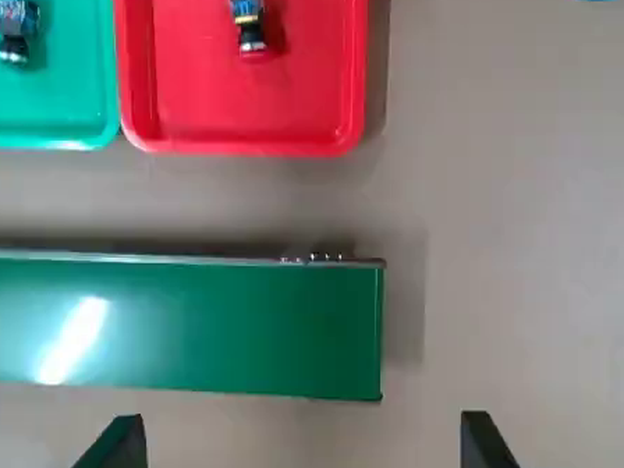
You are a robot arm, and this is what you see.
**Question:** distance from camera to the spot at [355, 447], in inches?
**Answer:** Depth: 26.7 in.

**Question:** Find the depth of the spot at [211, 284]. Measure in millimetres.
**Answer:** Its depth is about 579 mm.

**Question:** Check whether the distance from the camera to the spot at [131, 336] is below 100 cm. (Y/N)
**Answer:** Y

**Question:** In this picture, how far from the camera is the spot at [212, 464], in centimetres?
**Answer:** I'd say 70.9 cm.

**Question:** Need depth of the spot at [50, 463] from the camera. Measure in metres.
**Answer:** 0.739 m or so.

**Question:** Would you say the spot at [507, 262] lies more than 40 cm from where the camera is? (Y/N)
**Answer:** Y

